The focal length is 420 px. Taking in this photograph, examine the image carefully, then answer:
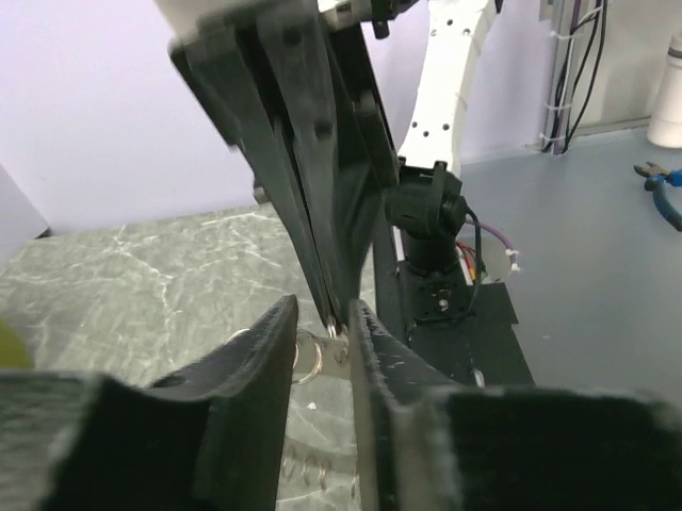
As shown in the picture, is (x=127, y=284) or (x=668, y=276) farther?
(x=127, y=284)

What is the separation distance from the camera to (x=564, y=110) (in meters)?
0.68

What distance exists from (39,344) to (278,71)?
631mm

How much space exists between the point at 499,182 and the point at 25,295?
31.97 inches

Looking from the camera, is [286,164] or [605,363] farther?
[605,363]

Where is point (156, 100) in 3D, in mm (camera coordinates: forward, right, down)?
(706, -313, -269)

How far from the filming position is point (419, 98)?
1.495 feet

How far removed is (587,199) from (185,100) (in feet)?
2.16

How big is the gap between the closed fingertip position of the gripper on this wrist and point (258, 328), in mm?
41

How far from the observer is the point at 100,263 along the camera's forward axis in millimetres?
725

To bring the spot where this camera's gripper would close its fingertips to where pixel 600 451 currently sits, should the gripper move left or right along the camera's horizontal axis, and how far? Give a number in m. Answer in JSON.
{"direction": "right", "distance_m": 0.025}

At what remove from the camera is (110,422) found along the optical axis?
0.04 meters

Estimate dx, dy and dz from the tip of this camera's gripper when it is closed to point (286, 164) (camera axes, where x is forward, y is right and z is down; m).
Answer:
(0.015, -0.015, -0.054)

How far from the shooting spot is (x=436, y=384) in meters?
0.07

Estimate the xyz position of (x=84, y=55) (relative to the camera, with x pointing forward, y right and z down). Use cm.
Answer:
(66.1, -40.9, -32.5)

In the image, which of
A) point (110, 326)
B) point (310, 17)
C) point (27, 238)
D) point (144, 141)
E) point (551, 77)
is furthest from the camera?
point (27, 238)

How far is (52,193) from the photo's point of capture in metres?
0.82

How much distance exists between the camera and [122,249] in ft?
2.45

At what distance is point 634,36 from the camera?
27.12 inches

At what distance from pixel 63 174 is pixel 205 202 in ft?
0.89

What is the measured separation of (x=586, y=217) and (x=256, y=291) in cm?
47.3

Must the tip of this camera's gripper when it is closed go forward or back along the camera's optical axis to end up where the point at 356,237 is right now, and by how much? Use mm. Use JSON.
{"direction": "forward", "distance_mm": 46}

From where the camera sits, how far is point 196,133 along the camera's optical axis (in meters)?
0.74

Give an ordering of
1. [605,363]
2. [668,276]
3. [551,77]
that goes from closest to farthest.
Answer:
[605,363]
[668,276]
[551,77]

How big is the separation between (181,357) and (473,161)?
574mm

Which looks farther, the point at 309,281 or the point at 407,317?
the point at 407,317

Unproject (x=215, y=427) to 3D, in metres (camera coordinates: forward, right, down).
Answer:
(0.058, -0.017, 0.024)
